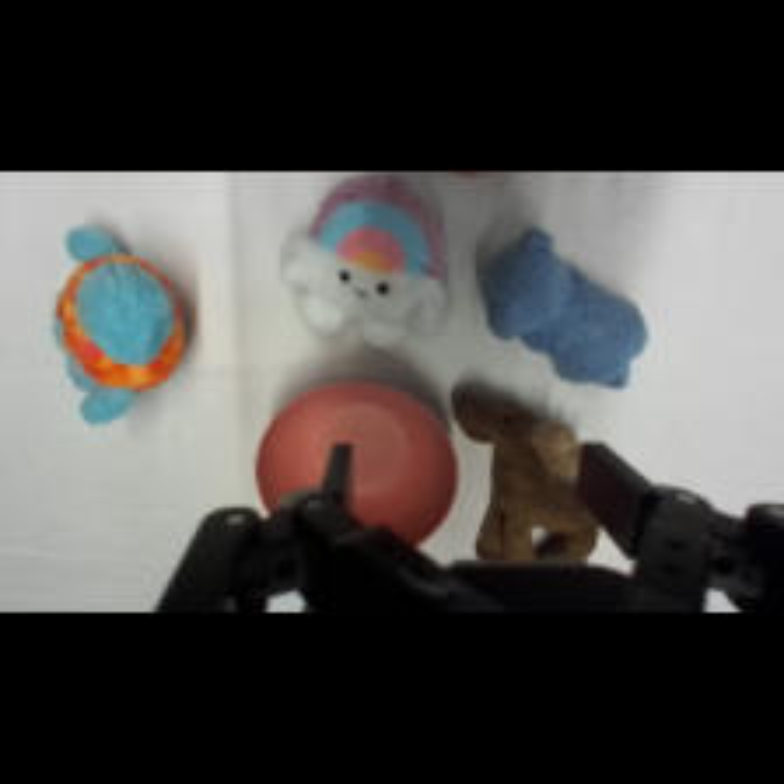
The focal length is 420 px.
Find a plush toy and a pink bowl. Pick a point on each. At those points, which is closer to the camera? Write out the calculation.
Plush toy: pixel (117, 323), depth ≈ 30.0 cm
Pink bowl: pixel (404, 460), depth ≈ 42.0 cm
Compare the depths: 30.0 < 42.0
Closer to the camera: plush toy
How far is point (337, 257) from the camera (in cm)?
31.5
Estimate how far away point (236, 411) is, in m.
0.419
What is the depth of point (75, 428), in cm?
42.9
